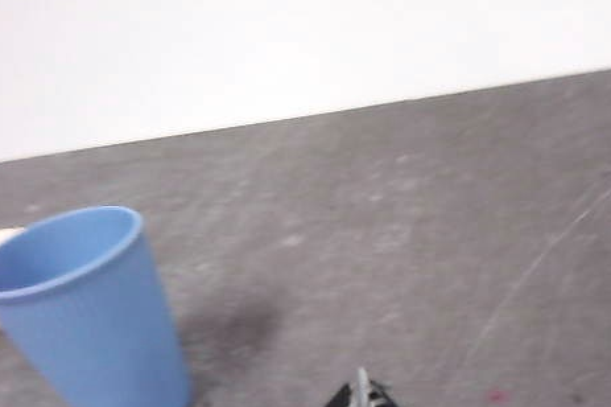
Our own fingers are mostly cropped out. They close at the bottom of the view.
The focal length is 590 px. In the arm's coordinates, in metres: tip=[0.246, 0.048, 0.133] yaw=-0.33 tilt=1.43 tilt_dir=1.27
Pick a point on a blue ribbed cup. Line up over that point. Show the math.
Blue ribbed cup: pixel (70, 288)
Going straight down, the gripper lands: below the picture
Offset right in the picture: about -0.130 m
Offset up in the picture: about 0.120 m
Picture right, in the arm's axes = (cos(yaw), sin(yaw)) = (cos(-0.33), sin(-0.33)) = (0.946, -0.324)
Picture up, in the arm's axes = (-sin(yaw), cos(yaw)) = (0.324, 0.946)
Move = offset right * picture right + offset up * picture up = -0.130 * (0.946, -0.324) + 0.120 * (0.324, 0.946) = (-0.084, 0.156) m
New position = tip + move = (0.246, 0.048) + (-0.084, 0.156) = (0.162, 0.204) m
Length of the move = sqrt((-0.084)^2 + 0.156^2) = 0.177 m
Lined up before the move (within 0.02 m)? 0.177 >= 0.02, so no
